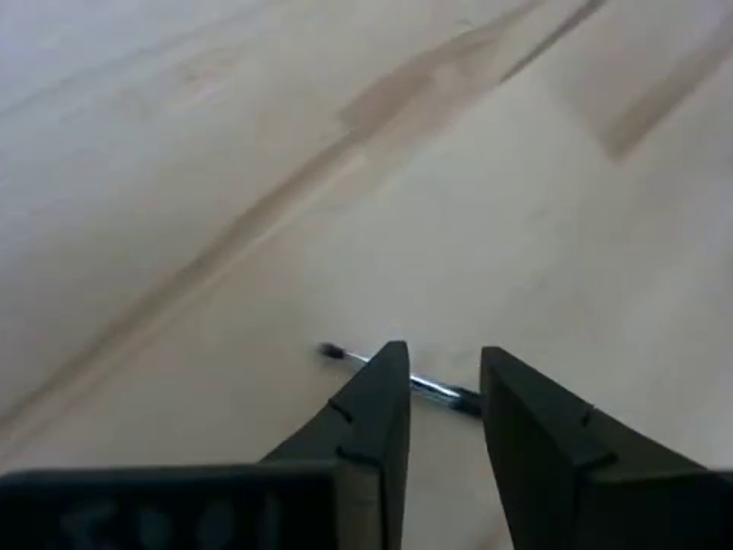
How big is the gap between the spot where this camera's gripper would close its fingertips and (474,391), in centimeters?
3.1

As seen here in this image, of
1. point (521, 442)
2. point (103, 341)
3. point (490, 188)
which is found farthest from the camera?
point (490, 188)

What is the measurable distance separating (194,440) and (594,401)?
0.360 ft

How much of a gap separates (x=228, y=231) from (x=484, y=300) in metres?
0.072

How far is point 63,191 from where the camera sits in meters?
0.126

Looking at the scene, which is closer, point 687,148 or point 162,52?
point 162,52

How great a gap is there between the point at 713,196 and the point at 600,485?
0.150 meters

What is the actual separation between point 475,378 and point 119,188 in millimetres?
105

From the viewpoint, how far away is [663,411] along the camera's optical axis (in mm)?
143

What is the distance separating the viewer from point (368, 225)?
0.138 m

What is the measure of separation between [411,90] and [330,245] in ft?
0.176

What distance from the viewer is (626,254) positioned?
0.150 meters

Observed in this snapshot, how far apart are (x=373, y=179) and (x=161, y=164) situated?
55 mm

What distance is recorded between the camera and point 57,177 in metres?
0.127

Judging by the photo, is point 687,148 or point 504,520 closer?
point 504,520

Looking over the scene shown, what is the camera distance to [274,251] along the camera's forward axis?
13.2 centimetres

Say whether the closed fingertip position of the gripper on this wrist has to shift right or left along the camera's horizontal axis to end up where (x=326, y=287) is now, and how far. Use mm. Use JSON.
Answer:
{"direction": "left", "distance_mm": 29}

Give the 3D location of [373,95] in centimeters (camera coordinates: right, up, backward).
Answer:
(0.2, 5.2, -14.5)

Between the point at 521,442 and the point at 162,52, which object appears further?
the point at 162,52

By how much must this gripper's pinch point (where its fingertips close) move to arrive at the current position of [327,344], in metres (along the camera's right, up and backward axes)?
(-0.029, 0.002, -0.022)

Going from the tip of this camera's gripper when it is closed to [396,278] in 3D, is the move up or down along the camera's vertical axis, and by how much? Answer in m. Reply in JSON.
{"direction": "up", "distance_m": 0.019}

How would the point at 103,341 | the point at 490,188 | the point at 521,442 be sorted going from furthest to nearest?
1. the point at 490,188
2. the point at 103,341
3. the point at 521,442

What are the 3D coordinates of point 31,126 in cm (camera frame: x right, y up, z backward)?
(-8.2, 3.7, -12.8)

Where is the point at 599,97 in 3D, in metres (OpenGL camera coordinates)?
(0.077, 0.059, -0.158)

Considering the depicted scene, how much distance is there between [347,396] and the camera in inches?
3.10

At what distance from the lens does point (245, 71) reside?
0.139 metres

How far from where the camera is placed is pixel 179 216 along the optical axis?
130mm
